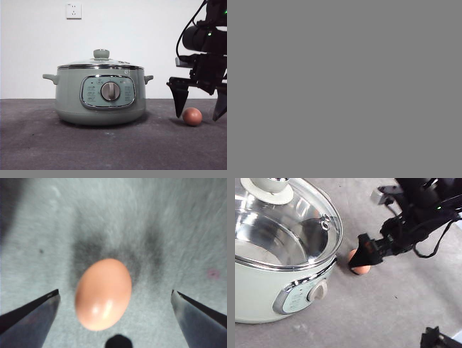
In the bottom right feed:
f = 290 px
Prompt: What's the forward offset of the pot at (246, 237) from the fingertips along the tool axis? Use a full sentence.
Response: The fingertips would draw level with the pot at (246, 237) after a forward move of 40.0 centimeters.

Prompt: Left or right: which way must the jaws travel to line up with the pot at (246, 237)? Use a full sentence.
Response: To bring the tool in line with the pot at (246, 237), nudge it left.

